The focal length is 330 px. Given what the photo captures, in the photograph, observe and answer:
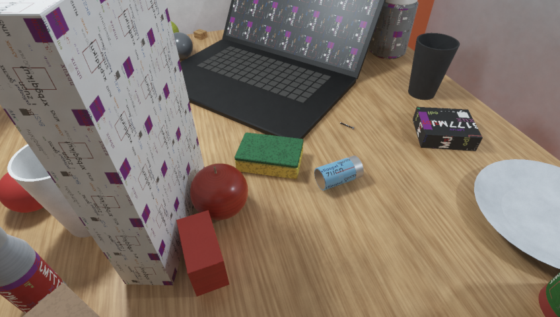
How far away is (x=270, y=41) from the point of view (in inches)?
29.66

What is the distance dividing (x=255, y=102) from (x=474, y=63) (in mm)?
681

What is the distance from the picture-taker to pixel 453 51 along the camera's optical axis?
560 millimetres

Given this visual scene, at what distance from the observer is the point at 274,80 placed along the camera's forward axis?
0.67 meters

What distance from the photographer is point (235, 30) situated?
0.79 metres

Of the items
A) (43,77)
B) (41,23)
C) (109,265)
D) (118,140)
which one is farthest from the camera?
(109,265)

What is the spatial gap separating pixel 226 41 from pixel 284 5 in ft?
0.54

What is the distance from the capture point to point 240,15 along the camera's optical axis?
0.79 m

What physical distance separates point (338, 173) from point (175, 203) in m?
0.21

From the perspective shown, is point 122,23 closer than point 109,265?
Yes

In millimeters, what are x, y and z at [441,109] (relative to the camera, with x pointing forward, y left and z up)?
(560, -270, 82)

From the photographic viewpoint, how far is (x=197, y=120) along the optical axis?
59.2cm

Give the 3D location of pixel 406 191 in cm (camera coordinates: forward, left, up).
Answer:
(46.6, -17.6, -4.6)

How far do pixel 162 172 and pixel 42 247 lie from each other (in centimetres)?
21.0

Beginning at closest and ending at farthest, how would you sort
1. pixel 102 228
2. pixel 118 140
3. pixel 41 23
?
1. pixel 41 23
2. pixel 118 140
3. pixel 102 228

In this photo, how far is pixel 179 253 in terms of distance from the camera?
0.39 meters

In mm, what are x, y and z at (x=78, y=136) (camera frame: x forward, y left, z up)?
(224, 136, 15)

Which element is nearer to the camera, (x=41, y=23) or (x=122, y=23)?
(x=41, y=23)

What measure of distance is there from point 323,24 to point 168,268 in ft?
1.84

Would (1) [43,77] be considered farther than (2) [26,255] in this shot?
No

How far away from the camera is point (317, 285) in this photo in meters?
0.37

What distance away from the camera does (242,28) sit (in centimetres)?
78.4

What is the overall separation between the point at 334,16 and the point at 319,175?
38.7 centimetres
